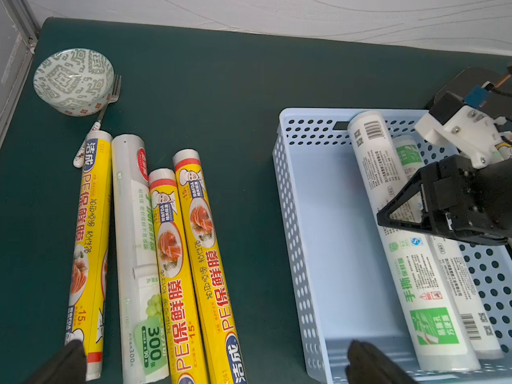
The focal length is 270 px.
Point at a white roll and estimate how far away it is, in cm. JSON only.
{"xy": [424, 279], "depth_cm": 31.0}
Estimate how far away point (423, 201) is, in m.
0.260
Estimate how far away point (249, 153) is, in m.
0.447
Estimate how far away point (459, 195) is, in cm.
23.0
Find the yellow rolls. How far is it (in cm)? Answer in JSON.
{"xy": [206, 279], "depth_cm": 32.5}
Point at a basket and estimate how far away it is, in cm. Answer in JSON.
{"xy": [302, 243], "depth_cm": 30.8}
